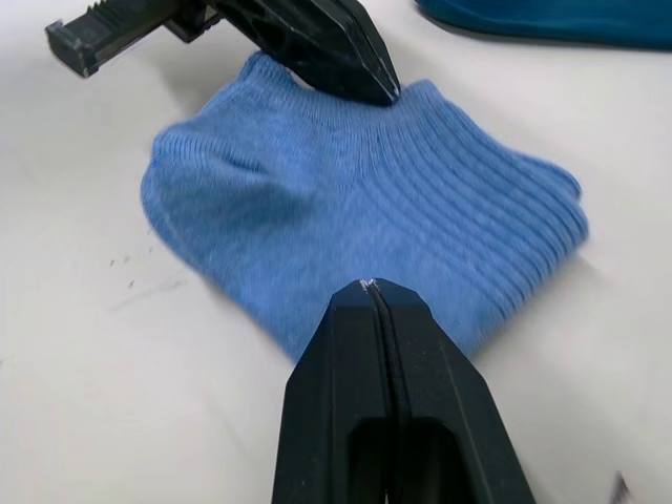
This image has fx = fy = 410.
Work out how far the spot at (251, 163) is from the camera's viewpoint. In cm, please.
Roughly 11.9 cm.
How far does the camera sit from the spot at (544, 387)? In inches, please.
3.8 in or so.
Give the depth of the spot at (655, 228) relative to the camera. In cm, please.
The camera is 12.0 cm from the spot at (655, 228).
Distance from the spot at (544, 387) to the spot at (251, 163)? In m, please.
Just about 0.096 m.
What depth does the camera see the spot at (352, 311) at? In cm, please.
8.1 cm.
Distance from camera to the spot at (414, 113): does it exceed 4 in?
yes
